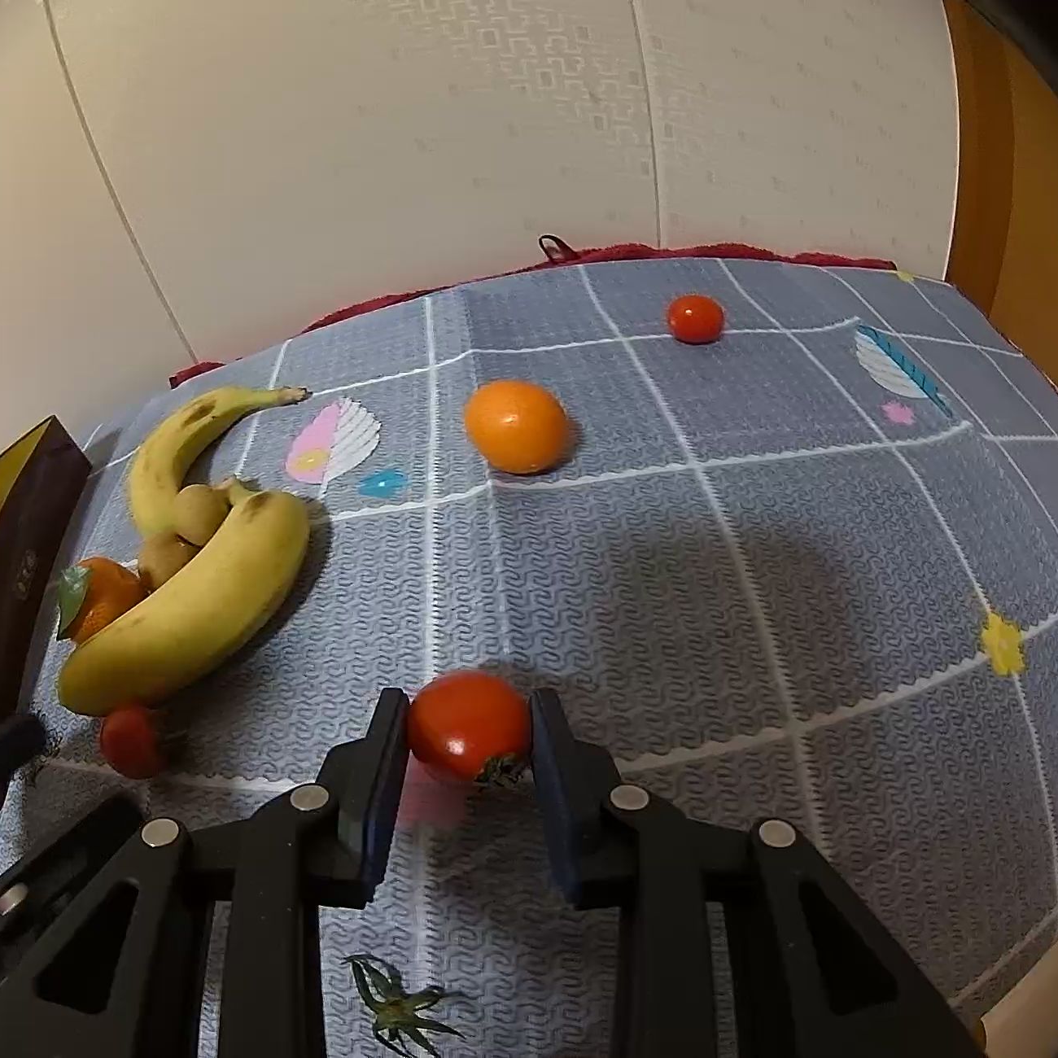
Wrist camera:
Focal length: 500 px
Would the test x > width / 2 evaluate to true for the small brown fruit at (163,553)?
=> no
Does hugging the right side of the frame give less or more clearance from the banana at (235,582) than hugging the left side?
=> more
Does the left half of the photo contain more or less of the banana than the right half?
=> more
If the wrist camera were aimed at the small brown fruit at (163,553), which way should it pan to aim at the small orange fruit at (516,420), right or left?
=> right
